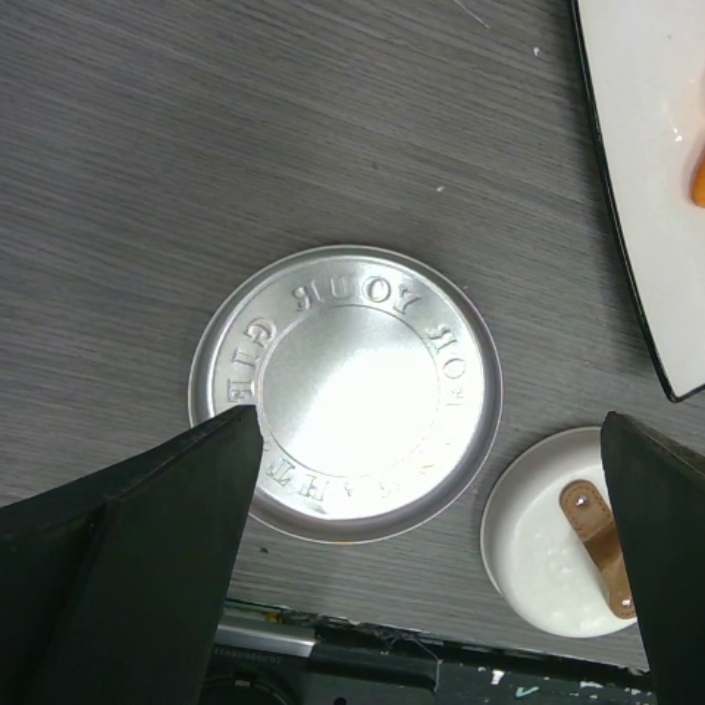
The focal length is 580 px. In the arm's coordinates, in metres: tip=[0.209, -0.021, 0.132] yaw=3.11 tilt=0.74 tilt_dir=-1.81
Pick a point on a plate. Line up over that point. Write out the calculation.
Plate: pixel (664, 62)
Spot straight below the gripper: (383, 349)
Error right in the image ≈ 0.121 m
Error up in the image ≈ 0.127 m
Image right, in the arm's axes = (cos(yaw), sin(yaw)) = (cos(3.11), sin(3.11)) = (-1.000, 0.032)
Image up, in the arm's axes = (-sin(yaw), cos(yaw)) = (-0.032, -1.000)
Move = error right * image right + error up * image up = 0.121 * (-1.000, 0.032) + 0.127 * (-0.032, -1.000) = (-0.125, -0.123) m
Target = tip + move = (0.209, -0.021) + (-0.125, -0.123) = (0.084, -0.144) m
Length of the move = sqrt((-0.125)^2 + (-0.123)^2) = 0.175 m
Lined up before moving (within 0.02 m)? 0.175 >= 0.02, so no
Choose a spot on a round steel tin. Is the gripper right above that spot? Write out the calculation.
Round steel tin: pixel (364, 359)
Spot straight below the gripper: (383, 349)
Error right in the image ≈ -0.009 m
Error up in the image ≈ -0.004 m
Image right, in the arm's axes = (cos(yaw), sin(yaw)) = (cos(3.11), sin(3.11)) = (-1.000, 0.032)
Image up, in the arm's axes = (-sin(yaw), cos(yaw)) = (-0.032, -1.000)
Move = error right * image right + error up * image up = -0.009 * (-1.000, 0.032) + (-0.004) * (-0.032, -1.000) = (0.009, 0.004) m
Target = tip + move = (0.209, -0.021) + (0.009, 0.004) = (0.218, -0.017) m
Length of the move = sqrt(0.009^2 + 0.004^2) = 0.010 m
Lined up (within 0.02 m)? 0.010 < 0.02, so yes
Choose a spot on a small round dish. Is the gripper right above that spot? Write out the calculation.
Small round dish: pixel (536, 564)
Spot straight below the gripper: (383, 349)
Error right in the image ≈ 0.070 m
Error up in the image ≈ -0.102 m
Image right, in the arm's axes = (cos(yaw), sin(yaw)) = (cos(3.11), sin(3.11)) = (-1.000, 0.032)
Image up, in the arm's axes = (-sin(yaw), cos(yaw)) = (-0.032, -1.000)
Move = error right * image right + error up * image up = 0.070 * (-1.000, 0.032) + (-0.102) * (-0.032, -1.000) = (-0.067, 0.104) m
Target = tip + move = (0.209, -0.021) + (-0.067, 0.104) = (0.142, 0.083) m
Length of the move = sqrt((-0.067)^2 + 0.104^2) = 0.124 m
Lined up (within 0.02 m)? 0.124 >= 0.02, so no
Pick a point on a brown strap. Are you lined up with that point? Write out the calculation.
Brown strap: pixel (586, 510)
Spot straight below the gripper: (383, 349)
Error right in the image ≈ 0.092 m
Error up in the image ≈ -0.075 m
Image right, in the arm's axes = (cos(yaw), sin(yaw)) = (cos(3.11), sin(3.11)) = (-1.000, 0.032)
Image up, in the arm's axes = (-sin(yaw), cos(yaw)) = (-0.032, -1.000)
Move = error right * image right + error up * image up = 0.092 * (-1.000, 0.032) + (-0.075) * (-0.032, -1.000) = (-0.090, 0.078) m
Target = tip + move = (0.209, -0.021) + (-0.090, 0.078) = (0.119, 0.057) m
Length of the move = sqrt((-0.090)^2 + 0.078^2) = 0.119 m
Lined up (within 0.02 m)? 0.119 >= 0.02, so no
